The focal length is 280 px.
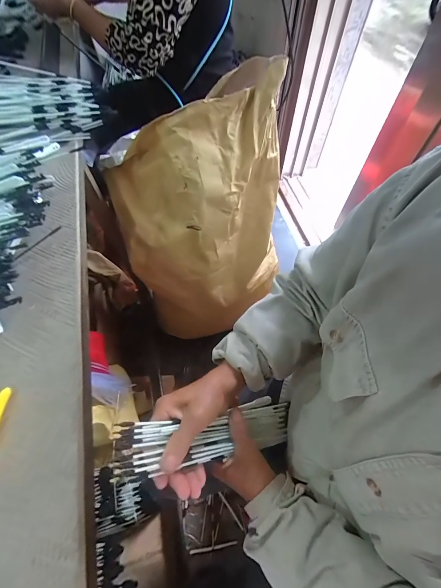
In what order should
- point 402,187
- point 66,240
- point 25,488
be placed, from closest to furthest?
point 402,187, point 25,488, point 66,240

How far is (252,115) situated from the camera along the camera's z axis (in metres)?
0.613

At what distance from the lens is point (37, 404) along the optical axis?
30.6cm

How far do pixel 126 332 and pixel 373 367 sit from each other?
45.04 inches

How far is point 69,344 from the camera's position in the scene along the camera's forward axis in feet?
1.119

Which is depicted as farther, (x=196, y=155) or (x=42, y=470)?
(x=196, y=155)

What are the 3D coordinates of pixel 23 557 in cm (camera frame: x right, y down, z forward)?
(-17.2, 23.0, 24.1)

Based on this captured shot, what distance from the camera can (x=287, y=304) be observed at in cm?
36.4

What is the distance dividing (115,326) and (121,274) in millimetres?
230

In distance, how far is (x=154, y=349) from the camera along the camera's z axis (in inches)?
48.57

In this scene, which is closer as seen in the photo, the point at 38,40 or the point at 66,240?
the point at 66,240

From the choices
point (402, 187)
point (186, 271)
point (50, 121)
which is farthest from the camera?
point (186, 271)

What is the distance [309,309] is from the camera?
356mm

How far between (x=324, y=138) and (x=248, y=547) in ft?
5.732

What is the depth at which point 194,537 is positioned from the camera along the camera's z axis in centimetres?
86.3

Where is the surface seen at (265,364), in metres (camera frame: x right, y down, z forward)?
(0.055, 0.087, 0.341)

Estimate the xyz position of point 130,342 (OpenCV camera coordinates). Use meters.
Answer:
(-0.396, 0.214, 1.213)

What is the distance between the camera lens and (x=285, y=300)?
0.365m

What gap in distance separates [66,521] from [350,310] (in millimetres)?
317

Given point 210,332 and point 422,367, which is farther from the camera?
point 210,332

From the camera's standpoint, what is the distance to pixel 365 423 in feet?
0.683

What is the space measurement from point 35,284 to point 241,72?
63.8 cm

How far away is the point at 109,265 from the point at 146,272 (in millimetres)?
425
